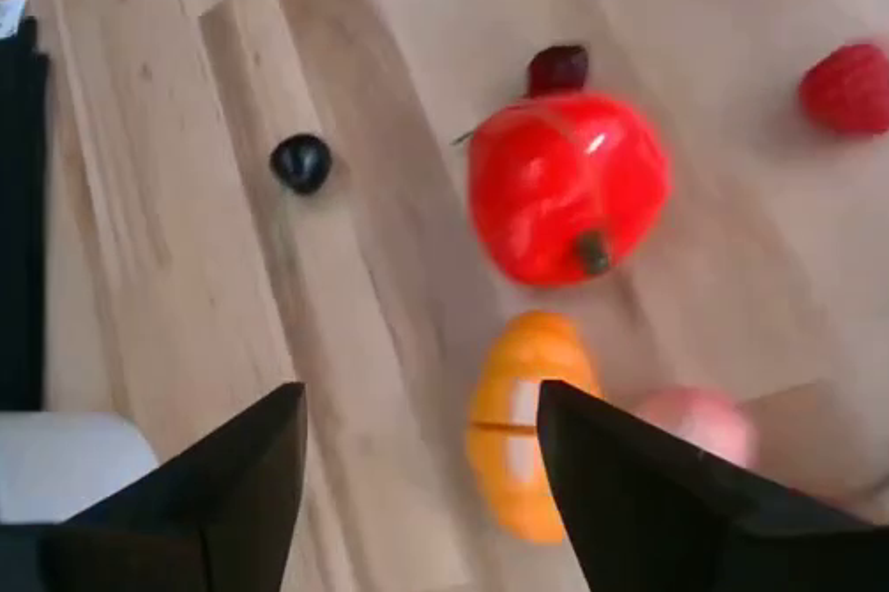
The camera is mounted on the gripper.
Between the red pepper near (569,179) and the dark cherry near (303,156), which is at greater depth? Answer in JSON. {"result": "dark cherry"}
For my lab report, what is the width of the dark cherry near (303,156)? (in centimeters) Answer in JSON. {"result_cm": 2.3}
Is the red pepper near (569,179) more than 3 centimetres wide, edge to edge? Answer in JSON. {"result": true}
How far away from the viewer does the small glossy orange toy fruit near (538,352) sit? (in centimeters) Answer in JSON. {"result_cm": 17.6}
